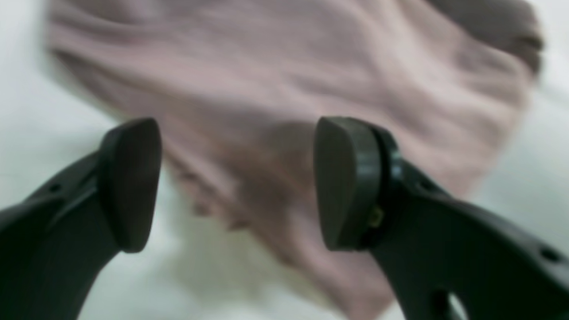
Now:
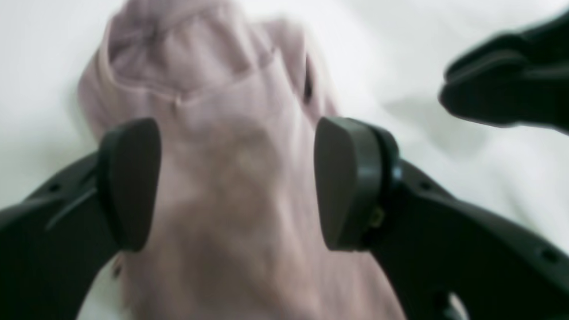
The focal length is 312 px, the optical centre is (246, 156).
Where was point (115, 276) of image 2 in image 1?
hidden
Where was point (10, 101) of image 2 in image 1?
out of view
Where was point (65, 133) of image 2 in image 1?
out of view
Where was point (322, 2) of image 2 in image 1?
out of view
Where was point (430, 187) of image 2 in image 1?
on the gripper
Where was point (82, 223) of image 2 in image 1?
on the gripper
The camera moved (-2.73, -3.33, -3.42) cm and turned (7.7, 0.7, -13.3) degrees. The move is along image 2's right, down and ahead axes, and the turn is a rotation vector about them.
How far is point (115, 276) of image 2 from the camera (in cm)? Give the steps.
In image 1: hidden, so can't triangulate
Depth ≈ 19.8 cm
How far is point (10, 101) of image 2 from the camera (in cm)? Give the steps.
In image 1: out of view, so can't triangulate
Depth ≈ 23.0 cm
